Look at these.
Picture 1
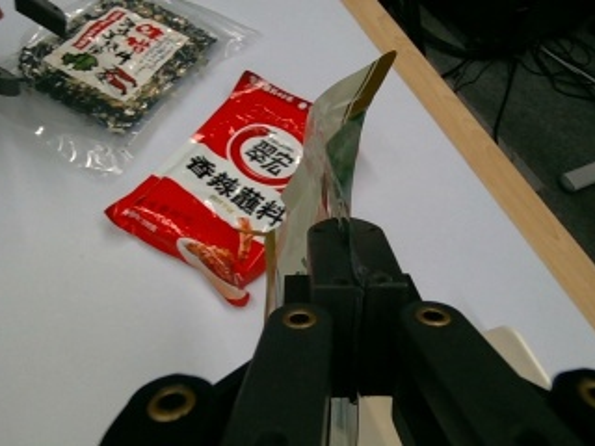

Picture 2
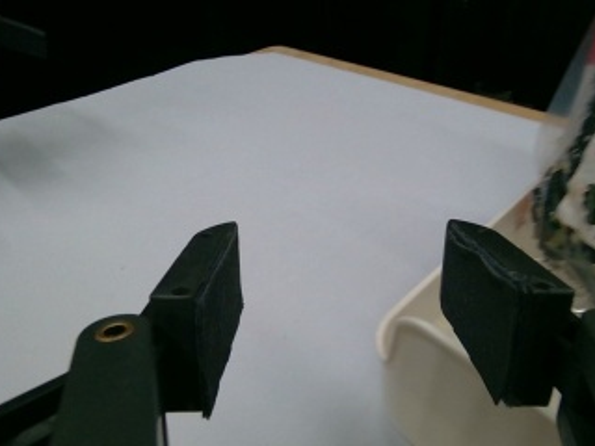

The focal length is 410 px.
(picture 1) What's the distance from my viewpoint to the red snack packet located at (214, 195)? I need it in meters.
0.383 metres
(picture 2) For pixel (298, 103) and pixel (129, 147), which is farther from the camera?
Pixel (298, 103)
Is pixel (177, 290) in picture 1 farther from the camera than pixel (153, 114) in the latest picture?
No
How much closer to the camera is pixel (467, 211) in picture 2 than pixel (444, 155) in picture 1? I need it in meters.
0.149 metres
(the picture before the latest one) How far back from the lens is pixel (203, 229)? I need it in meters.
0.353 metres
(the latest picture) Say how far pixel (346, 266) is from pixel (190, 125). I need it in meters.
0.277 metres
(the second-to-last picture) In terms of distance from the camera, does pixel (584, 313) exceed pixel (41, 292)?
Yes
